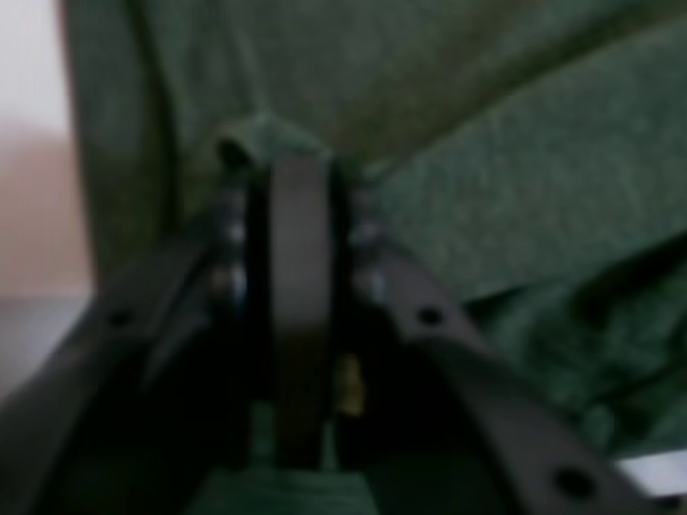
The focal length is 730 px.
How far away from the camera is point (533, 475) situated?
2.62 inches

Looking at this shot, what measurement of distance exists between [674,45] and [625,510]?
120 mm

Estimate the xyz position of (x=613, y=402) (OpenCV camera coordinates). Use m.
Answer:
(0.061, 0.033, 0.172)

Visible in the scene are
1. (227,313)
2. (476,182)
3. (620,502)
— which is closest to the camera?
(620,502)

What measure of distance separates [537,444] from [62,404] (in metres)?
0.046

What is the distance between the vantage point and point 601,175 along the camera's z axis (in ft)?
0.500

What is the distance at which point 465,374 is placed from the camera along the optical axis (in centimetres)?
7.9

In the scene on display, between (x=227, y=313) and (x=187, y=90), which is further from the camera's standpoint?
(x=187, y=90)

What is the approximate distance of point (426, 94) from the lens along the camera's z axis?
159mm

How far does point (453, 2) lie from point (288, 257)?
85 mm

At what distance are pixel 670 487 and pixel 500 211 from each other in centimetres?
9.3

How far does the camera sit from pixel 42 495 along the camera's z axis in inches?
2.38

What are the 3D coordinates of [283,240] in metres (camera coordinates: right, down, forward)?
(-0.009, -0.003, 0.102)

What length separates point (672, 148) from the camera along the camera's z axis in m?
0.157

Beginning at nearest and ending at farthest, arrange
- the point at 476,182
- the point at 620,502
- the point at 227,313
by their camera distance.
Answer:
the point at 620,502, the point at 227,313, the point at 476,182

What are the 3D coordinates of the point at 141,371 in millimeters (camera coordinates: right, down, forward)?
(-22, 12, 78)

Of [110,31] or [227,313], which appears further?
[110,31]

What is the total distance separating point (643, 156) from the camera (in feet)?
0.511

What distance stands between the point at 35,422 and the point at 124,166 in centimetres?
10.2

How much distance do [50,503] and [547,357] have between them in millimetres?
124

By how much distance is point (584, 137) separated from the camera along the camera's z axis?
15.2 cm

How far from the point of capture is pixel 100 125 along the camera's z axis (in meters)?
0.159
